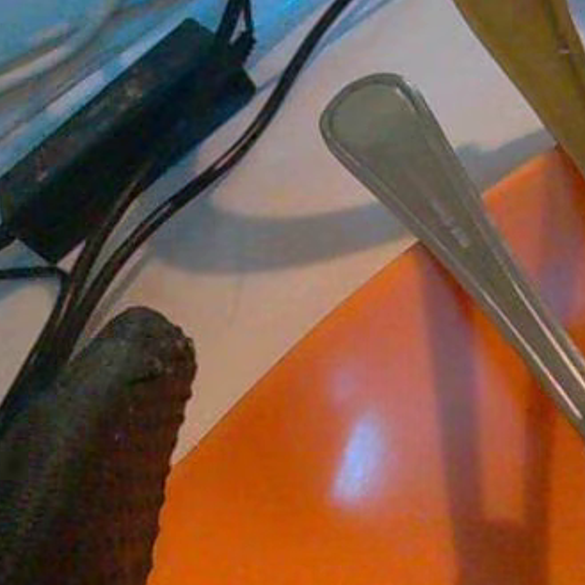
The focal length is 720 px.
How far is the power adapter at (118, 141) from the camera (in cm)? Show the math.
Real size ≈ 14.4 cm
Endpoints: (11, 233), (238, 41)
Size in pixels = √((238 - 11)² + (233 - 41)²) = 297 px
Depth = focal length · real size / size in pixels = 720 · 14.4 / 297 = 34.9 cm
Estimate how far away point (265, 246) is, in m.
0.286
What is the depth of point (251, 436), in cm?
11.8
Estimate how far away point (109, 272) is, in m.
0.321
